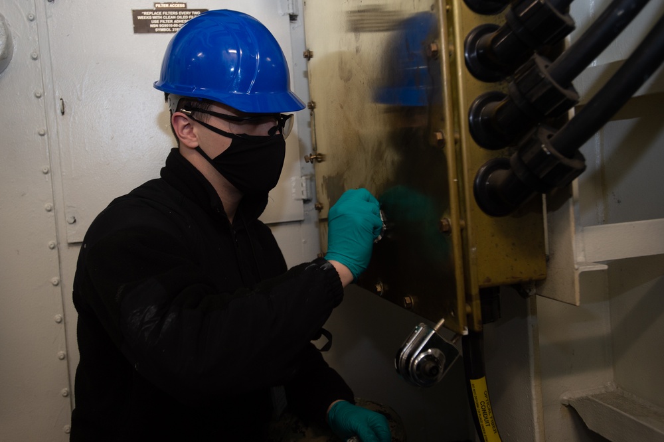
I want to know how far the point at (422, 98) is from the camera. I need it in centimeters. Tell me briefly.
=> Maybe 86 centimeters.
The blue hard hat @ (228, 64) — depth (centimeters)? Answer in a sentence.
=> It's 98 centimeters away.
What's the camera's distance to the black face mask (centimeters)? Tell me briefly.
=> Roughly 99 centimeters.
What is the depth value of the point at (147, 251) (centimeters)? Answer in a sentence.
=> The depth is 82 centimeters.
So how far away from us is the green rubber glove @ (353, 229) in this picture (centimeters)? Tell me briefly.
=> Close to 96 centimeters.
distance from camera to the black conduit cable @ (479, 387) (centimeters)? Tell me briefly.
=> Roughly 91 centimeters.
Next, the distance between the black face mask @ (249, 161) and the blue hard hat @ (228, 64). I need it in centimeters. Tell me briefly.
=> About 17 centimeters, straight-line.
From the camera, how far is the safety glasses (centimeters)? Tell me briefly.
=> About 100 centimeters.
